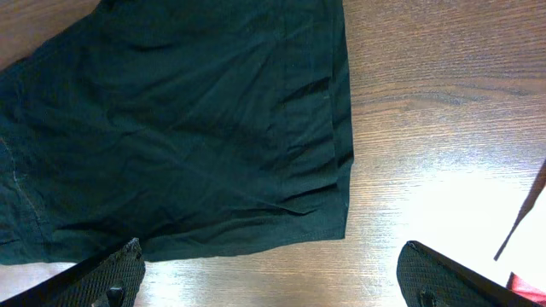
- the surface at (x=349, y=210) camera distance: 300mm.
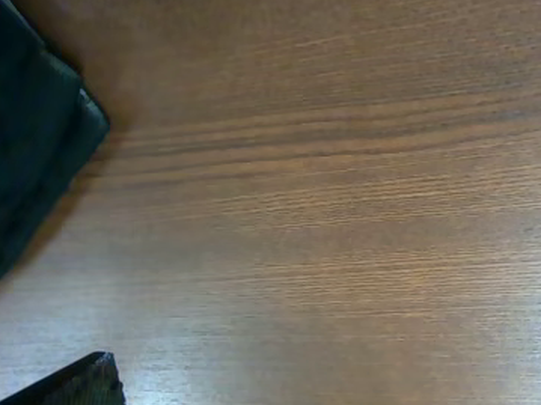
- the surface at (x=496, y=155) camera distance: 261mm.
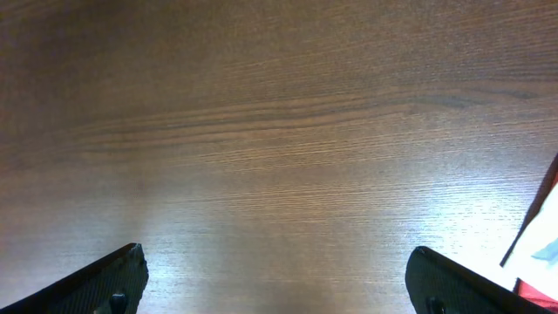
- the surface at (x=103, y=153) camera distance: 347mm.
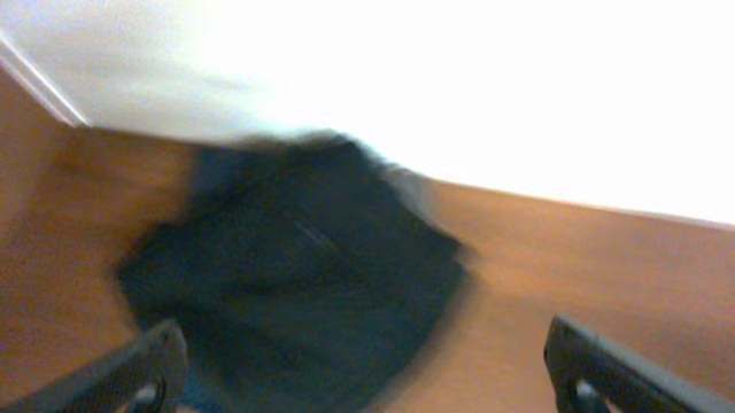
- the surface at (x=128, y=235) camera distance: 477mm.
